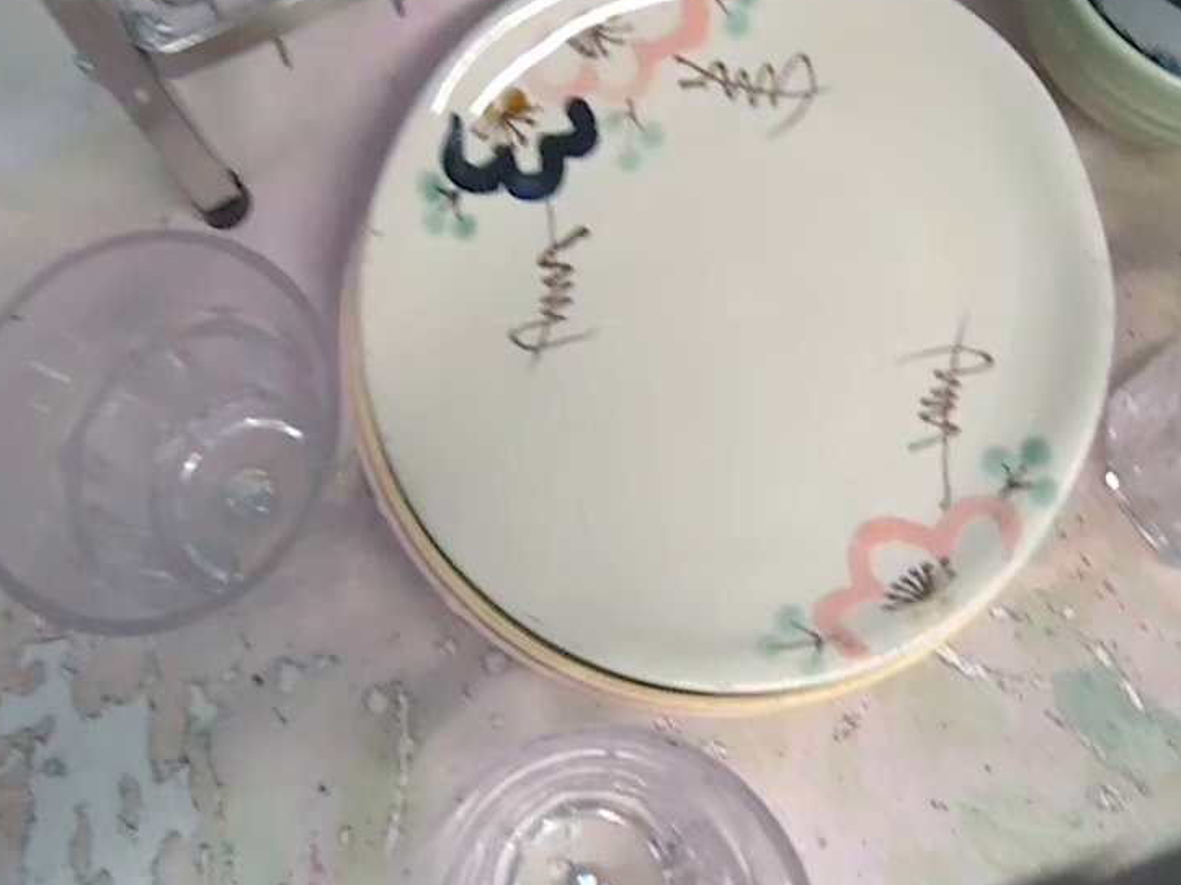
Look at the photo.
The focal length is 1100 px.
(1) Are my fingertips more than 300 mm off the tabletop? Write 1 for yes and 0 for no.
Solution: 0
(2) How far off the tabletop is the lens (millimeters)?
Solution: 321 mm
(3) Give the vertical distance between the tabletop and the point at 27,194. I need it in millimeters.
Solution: 0 mm
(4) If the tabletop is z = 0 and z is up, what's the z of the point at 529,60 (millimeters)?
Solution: 38 mm
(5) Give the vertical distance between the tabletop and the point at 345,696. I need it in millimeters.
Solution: 0 mm
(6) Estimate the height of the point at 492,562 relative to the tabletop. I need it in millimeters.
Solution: 32 mm
